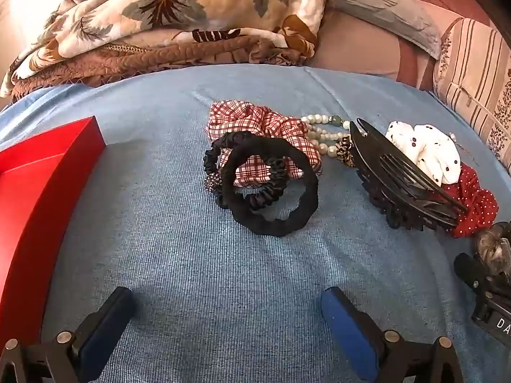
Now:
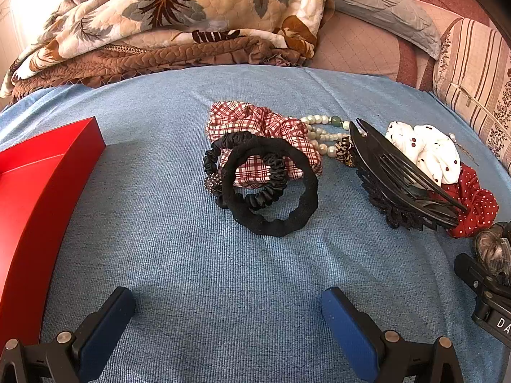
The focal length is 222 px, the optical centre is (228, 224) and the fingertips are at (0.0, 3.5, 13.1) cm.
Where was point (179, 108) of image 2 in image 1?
[179, 107]
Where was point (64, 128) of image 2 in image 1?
[64, 128]
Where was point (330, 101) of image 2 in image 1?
[331, 100]
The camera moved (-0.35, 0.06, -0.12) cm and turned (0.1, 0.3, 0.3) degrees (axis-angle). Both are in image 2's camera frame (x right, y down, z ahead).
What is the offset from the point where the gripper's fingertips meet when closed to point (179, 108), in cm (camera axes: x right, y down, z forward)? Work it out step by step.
In image 1: (179, 107)
Lens distortion: too large to triangulate
Depth by eye ≈ 22.0 cm
Right of the camera ≈ -5.5 cm
Down from the camera ≈ -13.0 cm
Offset = (right, down, depth) - fingertips = (-5.5, -13.0, 22.0) - (0.0, 3.5, 13.1) = (-5.5, -16.5, 8.9) cm
Would closing now pinch that exact spot? no
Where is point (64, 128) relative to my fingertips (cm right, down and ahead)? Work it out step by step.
In image 1: (64, 128)
Lens distortion: too large to triangulate
Depth by eye ≈ 16.0 cm
Right of the camera ≈ -16.3 cm
Down from the camera ≈ -9.5 cm
Offset = (right, down, depth) - fingertips = (-16.3, -9.5, 16.0) - (0.0, 3.5, 13.1) = (-16.3, -13.0, 2.9) cm
Would closing now pinch that exact spot? no
